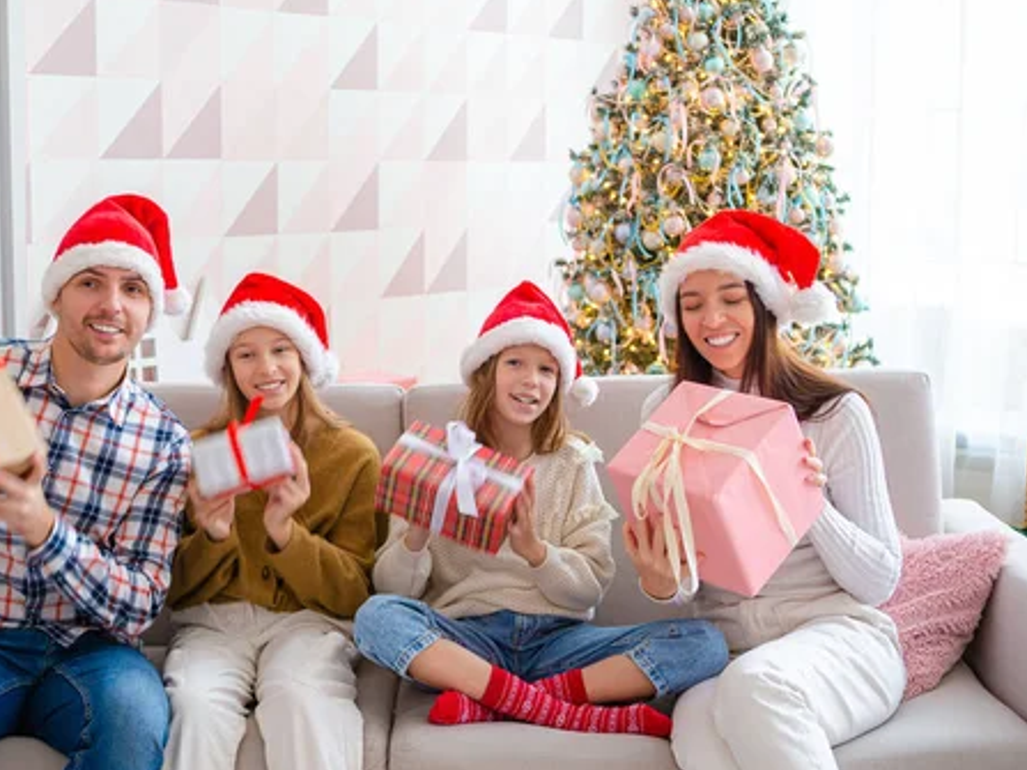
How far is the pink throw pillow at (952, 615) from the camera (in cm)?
249.8
